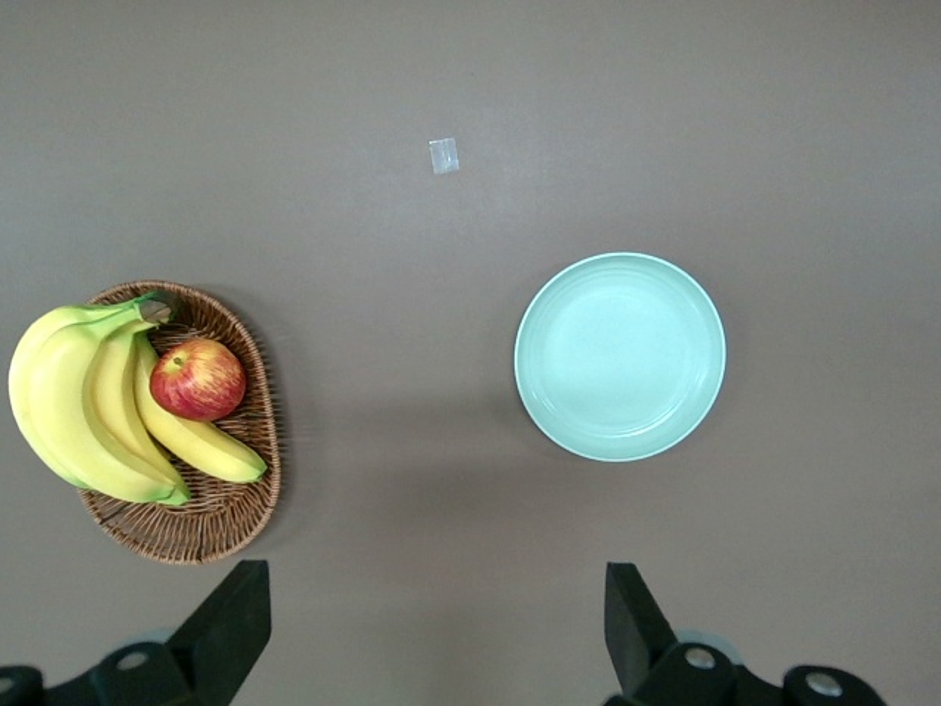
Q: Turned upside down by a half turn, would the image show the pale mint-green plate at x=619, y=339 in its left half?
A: yes
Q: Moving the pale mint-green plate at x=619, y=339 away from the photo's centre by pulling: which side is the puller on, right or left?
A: right
